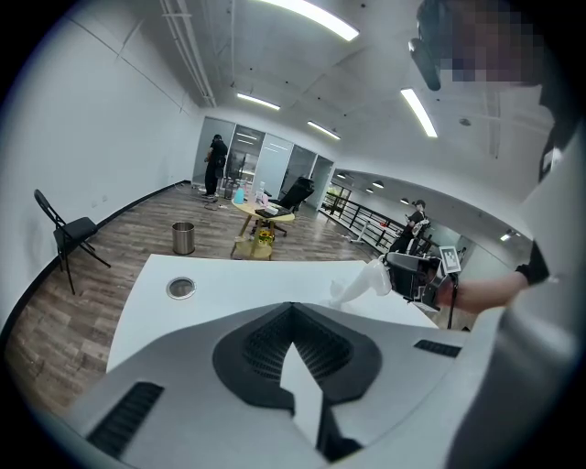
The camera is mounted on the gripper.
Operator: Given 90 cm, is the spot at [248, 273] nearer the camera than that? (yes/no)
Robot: Yes.
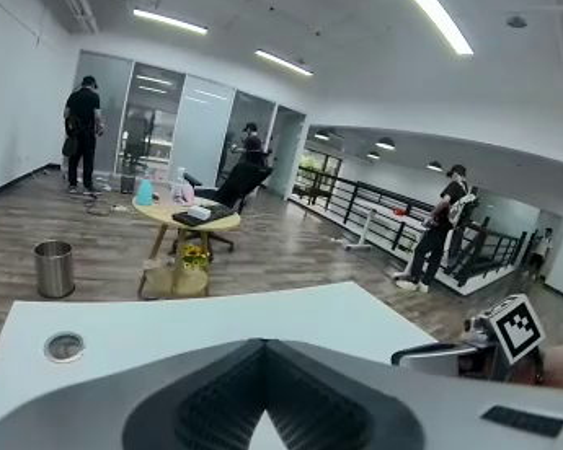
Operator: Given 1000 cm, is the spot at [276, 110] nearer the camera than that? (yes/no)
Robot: Yes.
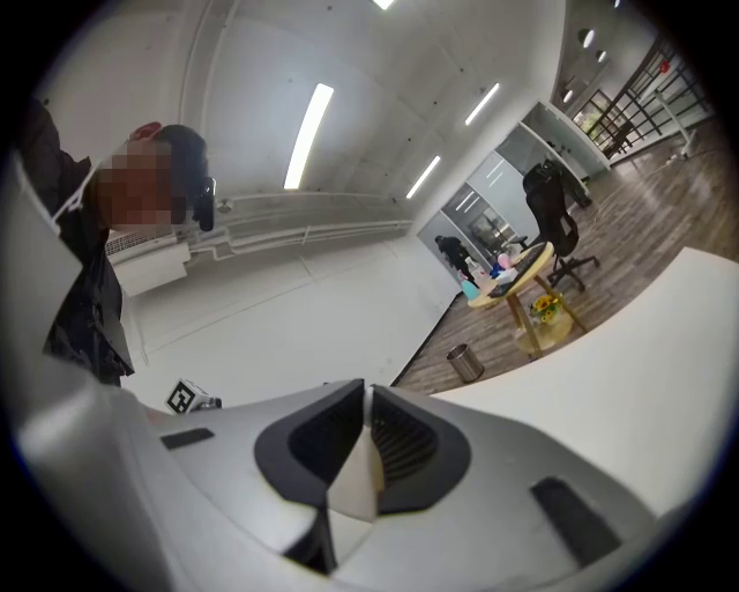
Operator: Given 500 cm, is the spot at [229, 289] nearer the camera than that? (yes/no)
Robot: Yes.
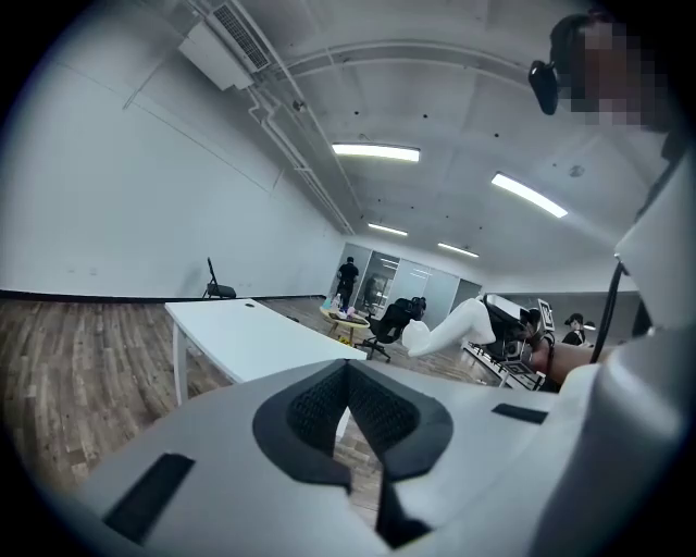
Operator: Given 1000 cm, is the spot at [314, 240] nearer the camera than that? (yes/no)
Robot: Yes.
